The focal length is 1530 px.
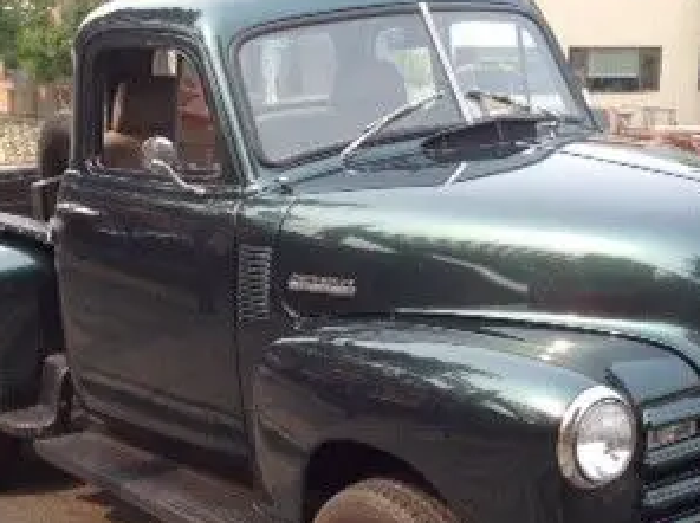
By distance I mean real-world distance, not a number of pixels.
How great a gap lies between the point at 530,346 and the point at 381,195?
0.86 metres

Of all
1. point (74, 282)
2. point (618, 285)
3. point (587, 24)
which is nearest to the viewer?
point (618, 285)

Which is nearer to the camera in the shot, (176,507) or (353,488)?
(353,488)

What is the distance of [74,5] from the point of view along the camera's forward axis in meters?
42.9

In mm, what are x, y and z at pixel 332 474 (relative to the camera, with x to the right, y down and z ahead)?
(-49, 578, 4128)

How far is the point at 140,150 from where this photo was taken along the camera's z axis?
5156mm

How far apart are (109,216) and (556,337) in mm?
1992

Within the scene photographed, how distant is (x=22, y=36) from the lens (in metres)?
41.8

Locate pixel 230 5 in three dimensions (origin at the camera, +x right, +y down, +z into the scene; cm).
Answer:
(-38, -81, 494)

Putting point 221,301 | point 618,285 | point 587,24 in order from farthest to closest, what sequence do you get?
point 587,24, point 221,301, point 618,285

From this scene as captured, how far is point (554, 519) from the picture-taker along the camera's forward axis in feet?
11.1

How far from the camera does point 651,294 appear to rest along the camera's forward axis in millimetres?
3730

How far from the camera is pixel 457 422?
3.53 meters

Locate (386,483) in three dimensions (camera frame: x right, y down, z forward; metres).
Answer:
(0.09, 0.56, 3.80)

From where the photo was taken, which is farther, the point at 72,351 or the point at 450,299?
the point at 72,351

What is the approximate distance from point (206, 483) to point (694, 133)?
86.0 ft

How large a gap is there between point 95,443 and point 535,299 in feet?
7.56

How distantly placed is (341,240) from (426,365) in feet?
2.29

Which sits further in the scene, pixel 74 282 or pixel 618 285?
pixel 74 282

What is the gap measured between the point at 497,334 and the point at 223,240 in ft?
3.78

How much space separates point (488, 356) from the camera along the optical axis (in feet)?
12.0

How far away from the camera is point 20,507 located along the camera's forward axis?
643 centimetres

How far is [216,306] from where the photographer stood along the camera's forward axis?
4690 millimetres
